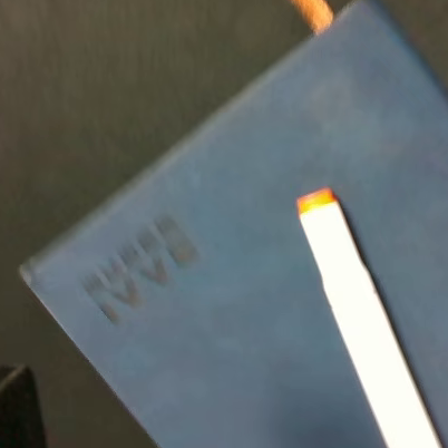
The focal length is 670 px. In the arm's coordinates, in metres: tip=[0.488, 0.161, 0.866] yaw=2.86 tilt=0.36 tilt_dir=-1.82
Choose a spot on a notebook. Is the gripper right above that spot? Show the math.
Notebook: pixel (184, 286)
Spot straight below the gripper: (307, 313)
Error right in the picture ~ -0.043 m
Error up in the picture ~ 0.009 m
Picture right, in the arm's axes = (cos(yaw), sin(yaw)) = (cos(2.86), sin(2.86)) = (-0.961, 0.278)
Picture up, in the arm's axes = (-sin(yaw), cos(yaw)) = (-0.278, -0.961)
Move = error right * picture right + error up * picture up = -0.043 * (-0.961, 0.278) + 0.009 * (-0.278, -0.961) = (0.039, -0.021) m
Goal = tip + move = (0.488, 0.161) + (0.039, -0.021) = (0.527, 0.140) m
Length of the move = sqrt(0.039**2 + (-0.021)**2) = 0.044 m
Lined up (within 0.02 m)? 0.044 >= 0.02, so no
